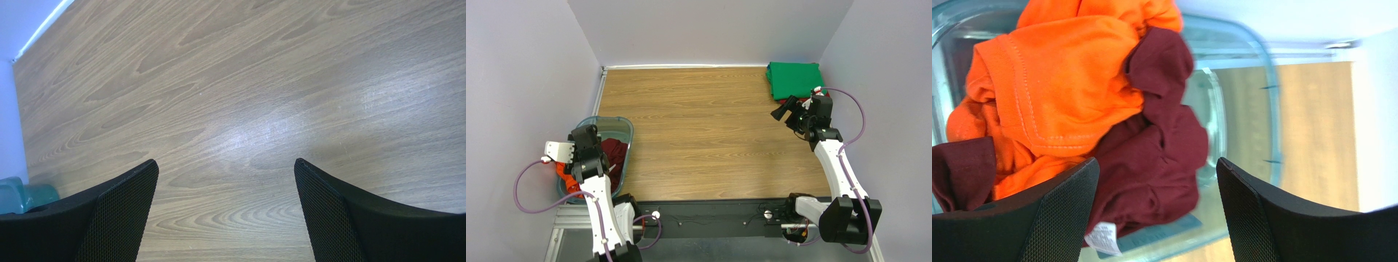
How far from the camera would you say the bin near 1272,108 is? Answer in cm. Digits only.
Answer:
30.8
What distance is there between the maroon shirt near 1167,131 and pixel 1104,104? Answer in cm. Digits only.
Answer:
7.8
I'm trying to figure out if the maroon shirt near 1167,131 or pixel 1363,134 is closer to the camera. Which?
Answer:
maroon shirt near 1167,131
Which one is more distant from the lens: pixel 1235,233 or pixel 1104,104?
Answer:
pixel 1104,104
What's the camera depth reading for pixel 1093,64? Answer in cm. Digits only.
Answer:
18.3
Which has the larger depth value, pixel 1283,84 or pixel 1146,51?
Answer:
pixel 1283,84
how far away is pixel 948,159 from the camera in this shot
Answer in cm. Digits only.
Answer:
17.4
